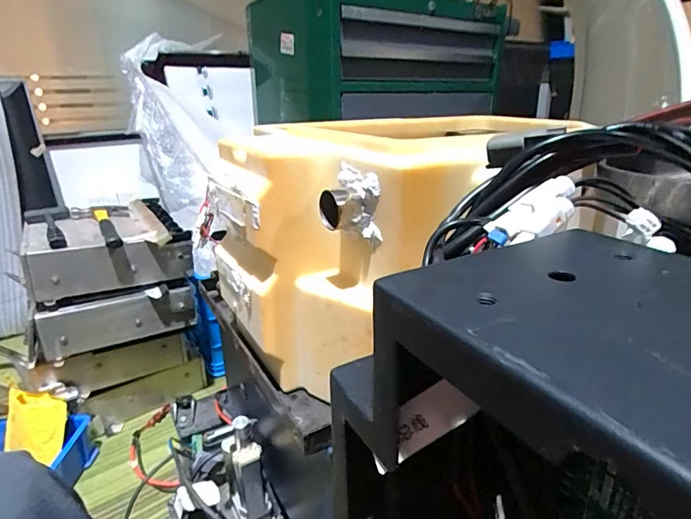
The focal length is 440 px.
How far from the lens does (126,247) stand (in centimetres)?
77.9

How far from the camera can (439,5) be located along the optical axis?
1.40 metres

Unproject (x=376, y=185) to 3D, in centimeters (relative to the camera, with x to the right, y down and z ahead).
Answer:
(2.2, -5.3, 31.4)

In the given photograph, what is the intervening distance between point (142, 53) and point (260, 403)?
4.979 ft

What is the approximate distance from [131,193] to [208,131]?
0.34 m

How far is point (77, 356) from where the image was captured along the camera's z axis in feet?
2.66

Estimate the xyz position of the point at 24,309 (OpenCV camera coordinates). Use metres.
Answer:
(-0.890, 0.138, 1.216)

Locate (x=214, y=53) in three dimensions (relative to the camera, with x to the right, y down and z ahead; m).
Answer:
(-0.517, -0.810, 1.728)

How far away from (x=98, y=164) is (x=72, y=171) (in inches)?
3.37

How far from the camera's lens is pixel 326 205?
33.3 cm

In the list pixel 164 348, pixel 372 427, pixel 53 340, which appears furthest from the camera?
pixel 164 348

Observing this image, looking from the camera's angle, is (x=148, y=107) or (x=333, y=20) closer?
(x=333, y=20)

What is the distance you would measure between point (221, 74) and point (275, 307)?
1564mm

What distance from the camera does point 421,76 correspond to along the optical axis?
4.048ft

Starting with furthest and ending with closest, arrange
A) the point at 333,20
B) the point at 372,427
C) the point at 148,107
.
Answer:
1. the point at 148,107
2. the point at 333,20
3. the point at 372,427

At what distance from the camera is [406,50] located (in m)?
1.21

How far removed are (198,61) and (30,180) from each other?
0.77m

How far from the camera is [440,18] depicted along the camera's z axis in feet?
4.55

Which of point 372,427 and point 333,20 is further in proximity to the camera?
point 333,20

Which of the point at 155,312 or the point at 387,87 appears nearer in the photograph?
the point at 155,312

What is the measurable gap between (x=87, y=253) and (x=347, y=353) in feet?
1.94

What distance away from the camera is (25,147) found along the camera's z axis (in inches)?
50.60

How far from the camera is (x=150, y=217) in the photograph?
920 millimetres
